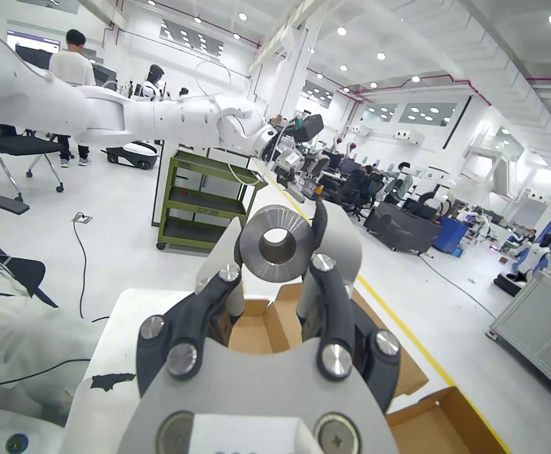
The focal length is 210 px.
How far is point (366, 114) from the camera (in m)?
6.45
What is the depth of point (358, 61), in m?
5.37
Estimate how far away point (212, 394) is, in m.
0.05
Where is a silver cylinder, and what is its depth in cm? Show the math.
Location: (284, 260)
Edges: (264, 280), (288, 209)
Span in the image = sqrt((288 - 264)**2 + (280 - 209)**2) = 75 px
True span ~ 4.0 cm
Depth = focal length * true span / span in the image = 210 * 4.0 / 75 = 11.2 cm
